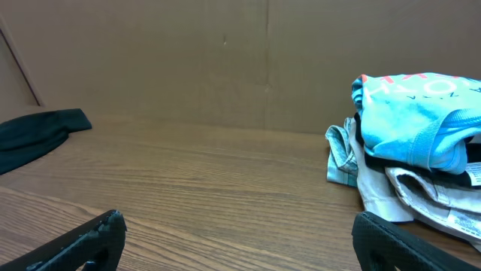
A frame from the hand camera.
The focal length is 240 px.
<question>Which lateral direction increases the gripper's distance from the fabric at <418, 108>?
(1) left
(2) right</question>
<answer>(1)</answer>
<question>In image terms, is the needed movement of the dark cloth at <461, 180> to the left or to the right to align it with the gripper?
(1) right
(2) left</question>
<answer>(2)</answer>
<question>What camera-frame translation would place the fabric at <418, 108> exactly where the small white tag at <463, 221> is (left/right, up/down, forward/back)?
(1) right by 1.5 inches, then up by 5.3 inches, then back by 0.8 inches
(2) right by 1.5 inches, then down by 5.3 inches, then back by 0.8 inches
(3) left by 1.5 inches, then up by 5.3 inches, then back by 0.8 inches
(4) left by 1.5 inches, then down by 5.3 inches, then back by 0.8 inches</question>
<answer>(2)</answer>
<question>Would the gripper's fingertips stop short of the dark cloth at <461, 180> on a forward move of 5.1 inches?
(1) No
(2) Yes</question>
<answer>(2)</answer>
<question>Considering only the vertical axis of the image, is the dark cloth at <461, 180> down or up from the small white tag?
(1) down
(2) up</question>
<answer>(2)</answer>
